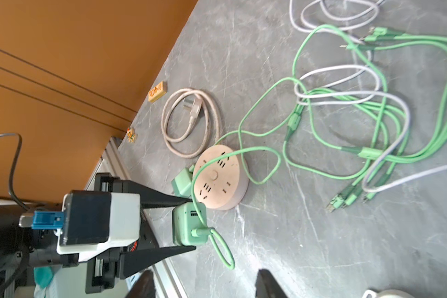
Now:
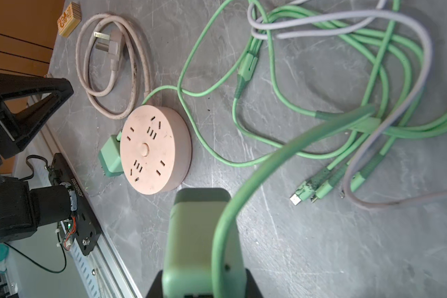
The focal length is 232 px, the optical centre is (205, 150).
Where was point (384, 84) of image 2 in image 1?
[384, 132]
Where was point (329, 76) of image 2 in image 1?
[349, 127]
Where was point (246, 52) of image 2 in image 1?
[293, 112]
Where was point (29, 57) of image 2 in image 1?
[116, 114]
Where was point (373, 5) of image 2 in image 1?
[372, 89]
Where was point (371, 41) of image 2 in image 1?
[373, 108]
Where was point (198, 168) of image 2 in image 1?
[254, 191]
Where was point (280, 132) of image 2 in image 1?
[317, 163]
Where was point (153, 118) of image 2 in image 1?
[223, 153]
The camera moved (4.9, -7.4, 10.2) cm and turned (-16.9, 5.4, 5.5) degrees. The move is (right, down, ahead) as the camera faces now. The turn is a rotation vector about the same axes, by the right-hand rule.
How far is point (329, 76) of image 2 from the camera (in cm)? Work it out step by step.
In image 1: (349, 127)
Lens distortion: small, but non-square pixels can throw off triangulation
Depth ≈ 18.5 cm
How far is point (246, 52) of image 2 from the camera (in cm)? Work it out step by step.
In image 1: (293, 112)
Lens distortion: small, but non-square pixels can throw off triangulation
Depth ≈ 21.3 cm
